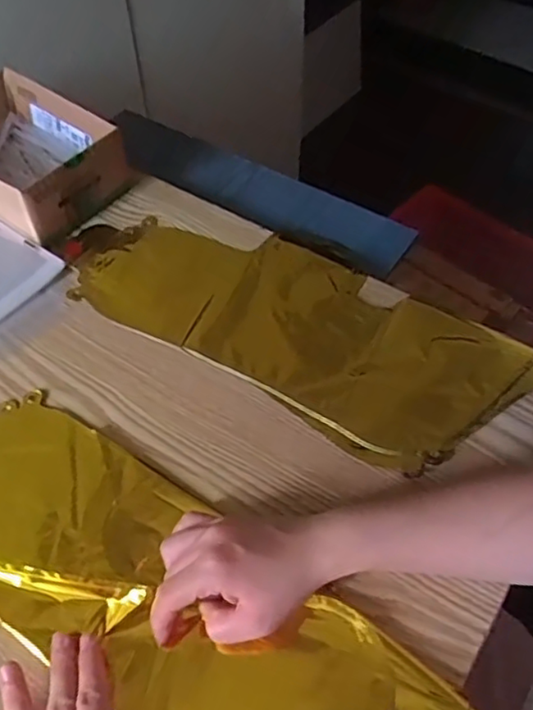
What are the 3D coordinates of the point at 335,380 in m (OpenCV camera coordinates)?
(0.057, 0.021, 0.519)

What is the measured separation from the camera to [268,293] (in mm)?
587

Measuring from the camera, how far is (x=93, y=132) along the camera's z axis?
64.4cm

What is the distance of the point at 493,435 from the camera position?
494mm

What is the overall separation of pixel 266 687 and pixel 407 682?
0.278 feet

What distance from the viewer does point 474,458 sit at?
47.6 cm

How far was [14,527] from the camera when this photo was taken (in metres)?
0.442

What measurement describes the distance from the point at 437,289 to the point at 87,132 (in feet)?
2.292

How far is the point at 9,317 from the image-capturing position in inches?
22.26

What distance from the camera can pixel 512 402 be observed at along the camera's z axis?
1.686ft

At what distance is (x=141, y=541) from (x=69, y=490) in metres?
0.069

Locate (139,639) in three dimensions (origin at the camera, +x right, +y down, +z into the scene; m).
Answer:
(-0.082, 0.185, 0.402)

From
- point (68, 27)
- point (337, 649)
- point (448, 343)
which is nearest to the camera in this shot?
point (337, 649)

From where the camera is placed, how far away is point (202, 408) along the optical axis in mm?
507

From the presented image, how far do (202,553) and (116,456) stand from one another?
12.9 cm

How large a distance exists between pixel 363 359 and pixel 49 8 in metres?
0.808

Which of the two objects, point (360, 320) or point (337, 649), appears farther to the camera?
point (360, 320)

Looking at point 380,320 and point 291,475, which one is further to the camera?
point 380,320

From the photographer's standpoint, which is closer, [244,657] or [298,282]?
[244,657]

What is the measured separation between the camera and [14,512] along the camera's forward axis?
44.9 cm

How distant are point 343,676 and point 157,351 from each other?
0.293m

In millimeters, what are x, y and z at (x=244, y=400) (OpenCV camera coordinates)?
(-18, 38, 511)

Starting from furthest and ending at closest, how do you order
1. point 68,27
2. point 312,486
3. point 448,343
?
1. point 68,27
2. point 448,343
3. point 312,486
